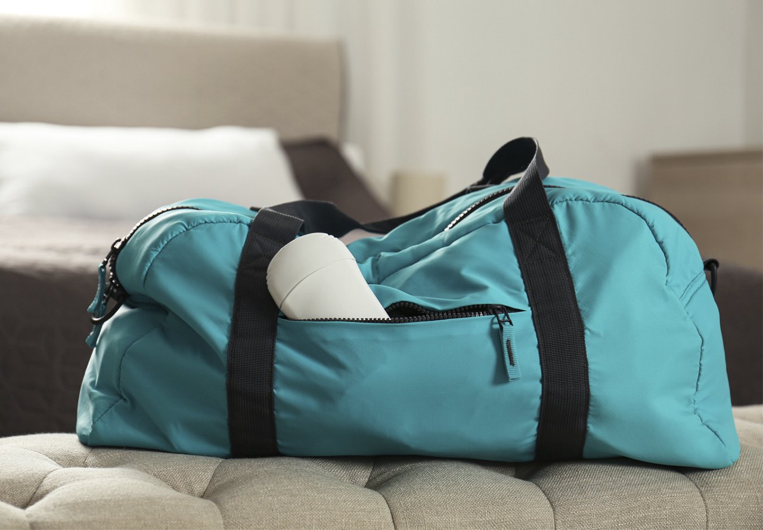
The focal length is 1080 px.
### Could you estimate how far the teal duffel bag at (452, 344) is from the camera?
798 mm.

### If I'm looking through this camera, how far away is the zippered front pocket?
792 mm.

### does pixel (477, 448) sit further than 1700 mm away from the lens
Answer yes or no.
No.

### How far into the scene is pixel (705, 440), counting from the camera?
815 mm.

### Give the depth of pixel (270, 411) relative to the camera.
812 mm.

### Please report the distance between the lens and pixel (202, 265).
839 mm.

